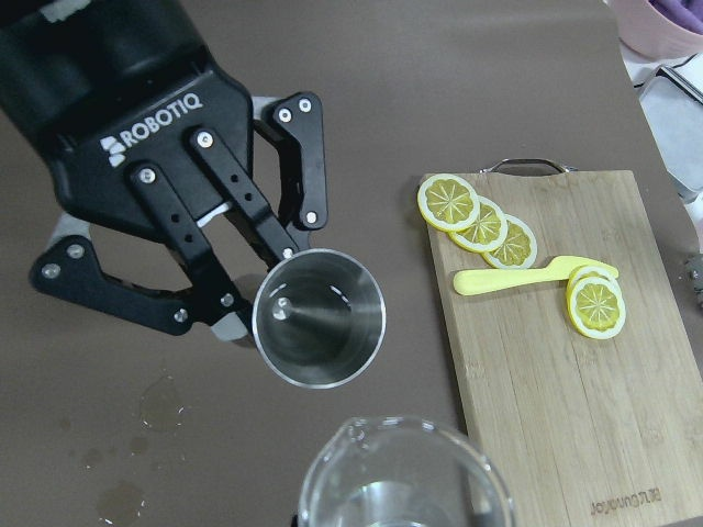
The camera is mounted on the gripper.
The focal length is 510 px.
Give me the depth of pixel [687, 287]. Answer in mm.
Somewhere near 514 mm.
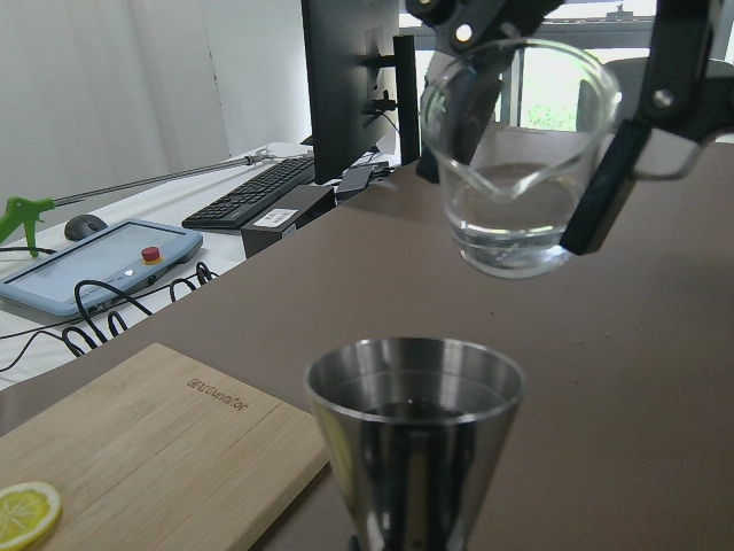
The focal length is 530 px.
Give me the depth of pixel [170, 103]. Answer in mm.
Somewhere near 2308 mm.
